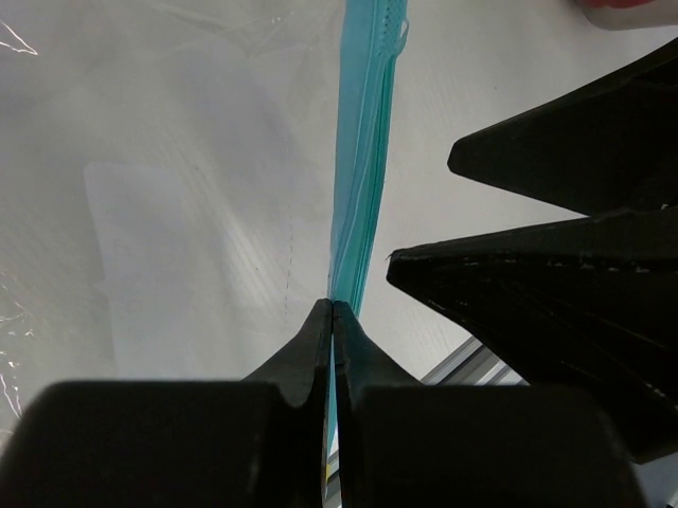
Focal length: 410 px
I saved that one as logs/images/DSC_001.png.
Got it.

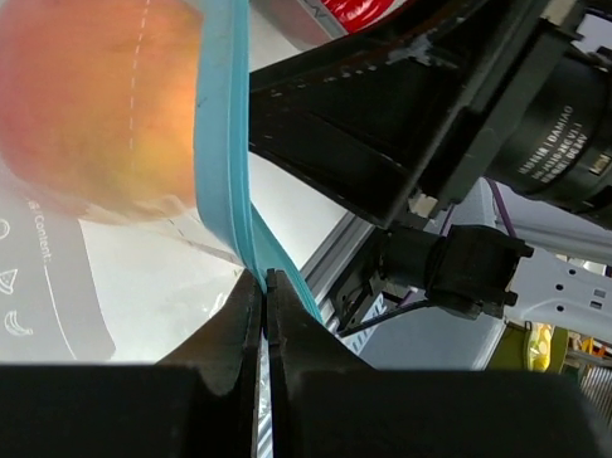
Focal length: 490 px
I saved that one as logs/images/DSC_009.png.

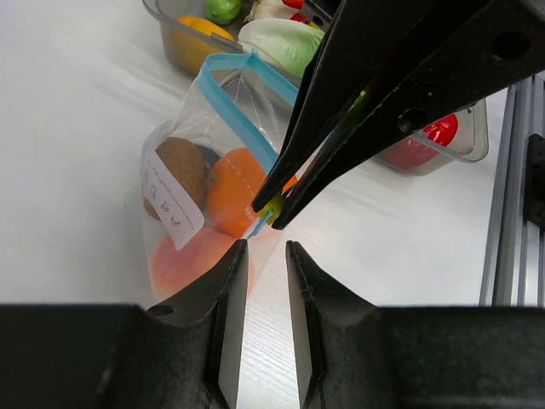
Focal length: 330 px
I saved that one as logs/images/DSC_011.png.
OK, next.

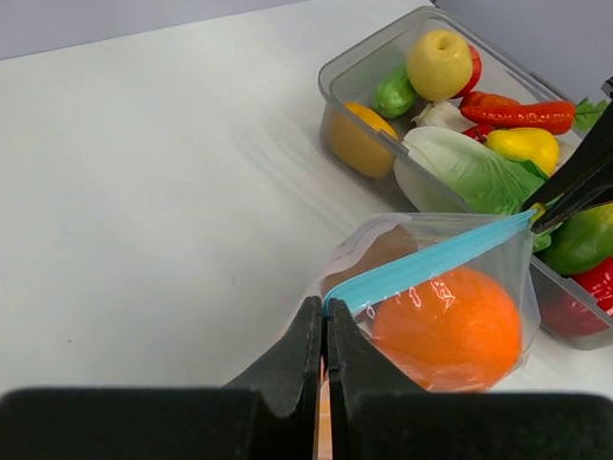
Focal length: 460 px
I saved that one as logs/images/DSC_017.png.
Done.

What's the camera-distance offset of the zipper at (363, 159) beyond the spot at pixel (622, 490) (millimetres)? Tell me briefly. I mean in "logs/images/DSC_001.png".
Just about 112 mm.

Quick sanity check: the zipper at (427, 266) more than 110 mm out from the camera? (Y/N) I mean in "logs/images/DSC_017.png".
Y

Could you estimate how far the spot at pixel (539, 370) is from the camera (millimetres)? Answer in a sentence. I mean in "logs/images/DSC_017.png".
That's 443 mm.

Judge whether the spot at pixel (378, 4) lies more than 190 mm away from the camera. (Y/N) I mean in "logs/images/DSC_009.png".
Y

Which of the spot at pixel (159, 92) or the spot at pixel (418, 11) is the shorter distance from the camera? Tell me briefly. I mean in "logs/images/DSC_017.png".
Going with the spot at pixel (159, 92).

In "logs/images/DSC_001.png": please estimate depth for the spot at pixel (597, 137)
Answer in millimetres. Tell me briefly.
140 mm, roughly.

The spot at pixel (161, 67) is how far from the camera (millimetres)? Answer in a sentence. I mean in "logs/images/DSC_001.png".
It's 192 mm away.

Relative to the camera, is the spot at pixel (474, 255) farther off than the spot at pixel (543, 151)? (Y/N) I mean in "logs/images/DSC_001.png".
N

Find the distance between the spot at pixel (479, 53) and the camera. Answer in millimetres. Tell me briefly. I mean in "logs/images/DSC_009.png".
Maybe 157 mm.

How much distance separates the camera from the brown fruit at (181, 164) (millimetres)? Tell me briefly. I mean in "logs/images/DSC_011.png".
About 230 mm.

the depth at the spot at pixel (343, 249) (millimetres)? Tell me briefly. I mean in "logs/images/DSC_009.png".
507 mm or so.

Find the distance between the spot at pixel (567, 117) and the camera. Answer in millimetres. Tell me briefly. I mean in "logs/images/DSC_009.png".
Approximately 183 mm.

